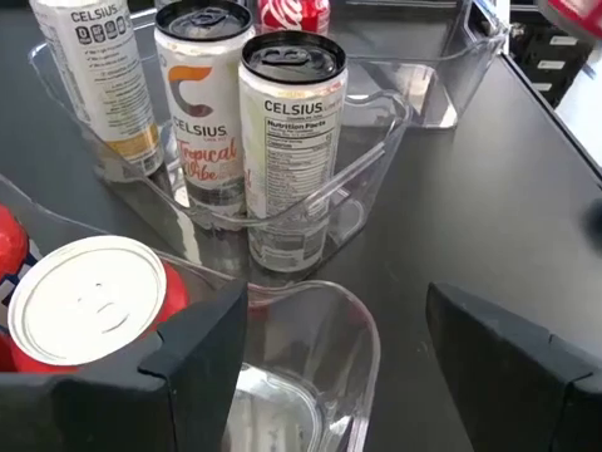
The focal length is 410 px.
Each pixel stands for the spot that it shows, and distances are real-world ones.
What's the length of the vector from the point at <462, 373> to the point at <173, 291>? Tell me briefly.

10.9 centimetres or so.

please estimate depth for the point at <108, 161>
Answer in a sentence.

It's roughly 33.7 centimetres from the lens.

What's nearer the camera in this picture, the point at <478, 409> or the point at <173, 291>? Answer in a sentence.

The point at <478, 409> is the nearer one.

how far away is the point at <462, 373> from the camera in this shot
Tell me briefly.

8.7 centimetres.

